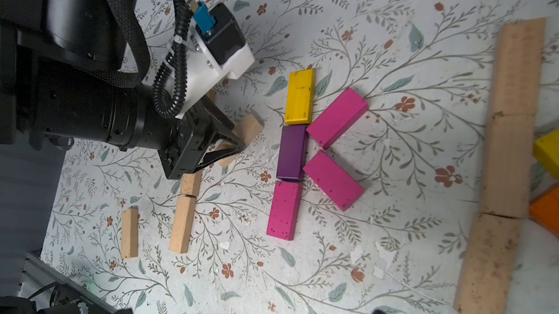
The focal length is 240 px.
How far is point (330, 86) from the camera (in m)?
0.28
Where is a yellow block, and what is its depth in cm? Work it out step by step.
Position in the image: (301, 79)
Edges: (298, 124), (301, 71)
Apparent span = sqrt((301 - 298)**2 + (124 - 71)**2) = 53 px
Actual span ~ 6.2 cm
Depth = focal length * actual span / apparent span = 240 * 6.2 / 53 = 28.1 cm
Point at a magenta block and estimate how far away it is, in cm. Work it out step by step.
Position in the image: (347, 107)
Edges: (327, 108), (347, 128)
Apparent span = sqrt((347 - 327)**2 + (128 - 108)**2) = 28 px
Actual span ~ 3.1 cm
Depth = focal length * actual span / apparent span = 240 * 3.1 / 28 = 26.6 cm
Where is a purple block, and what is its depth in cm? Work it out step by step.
Position in the image: (294, 133)
Edges: (289, 180), (295, 124)
Apparent span = sqrt((295 - 289)**2 + (180 - 124)**2) = 56 px
Actual span ~ 6.2 cm
Depth = focal length * actual span / apparent span = 240 * 6.2 / 56 = 26.6 cm
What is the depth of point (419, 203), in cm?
21.9
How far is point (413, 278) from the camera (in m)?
0.21
